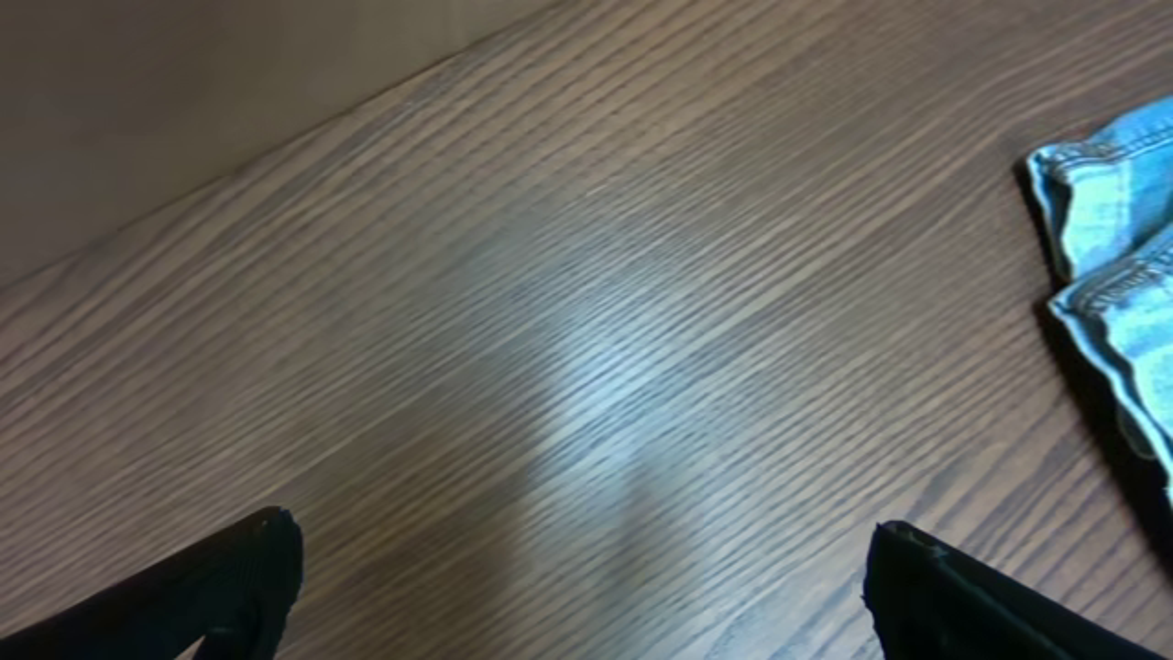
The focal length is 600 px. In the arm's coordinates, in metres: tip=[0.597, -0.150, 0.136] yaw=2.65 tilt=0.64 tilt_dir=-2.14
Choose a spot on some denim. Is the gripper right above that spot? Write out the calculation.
Denim: pixel (1102, 176)
Where the gripper would land: (564, 483)
Offset right in the picture ≈ 0.225 m
Offset up in the picture ≈ 0.128 m
Picture right, in the arm's axes = (cos(yaw), sin(yaw)) = (cos(2.65), sin(2.65)) = (-0.882, 0.472)
Picture up, in the arm's axes = (-sin(yaw), cos(yaw)) = (-0.472, -0.882)
Move = offset right × picture right + offset up × picture up = 0.225 × (-0.882, 0.472) + 0.128 × (-0.472, -0.882) = (-0.259, -0.007) m
Goal = tip + move = (0.597, -0.150) + (-0.259, -0.007) = (0.338, -0.157) m
Length of the move = √((-0.259)² + (-0.007)²) = 0.259 m
Lined up (within 0.02 m)? 0.259 ≥ 0.02, so no
